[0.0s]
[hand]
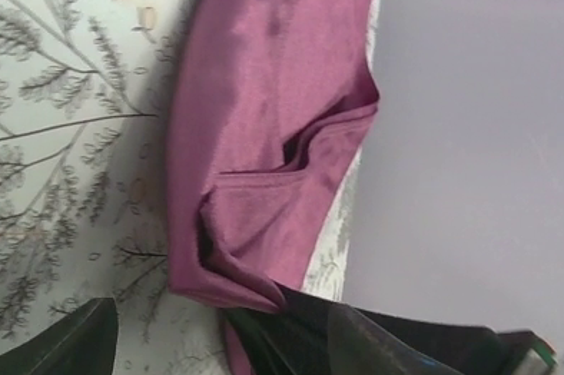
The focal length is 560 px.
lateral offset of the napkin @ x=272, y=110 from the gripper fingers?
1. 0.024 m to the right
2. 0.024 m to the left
1.

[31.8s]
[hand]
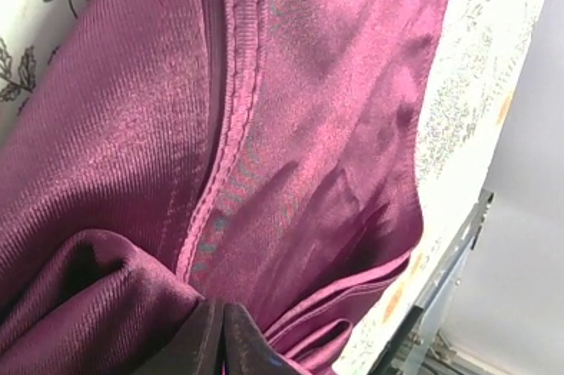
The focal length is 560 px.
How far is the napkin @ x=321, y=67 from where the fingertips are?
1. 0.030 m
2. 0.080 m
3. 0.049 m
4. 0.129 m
2.

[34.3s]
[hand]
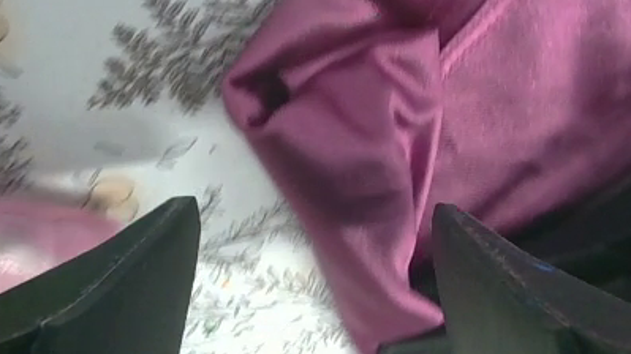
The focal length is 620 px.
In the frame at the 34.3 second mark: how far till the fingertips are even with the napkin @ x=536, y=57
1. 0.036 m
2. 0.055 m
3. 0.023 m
2.

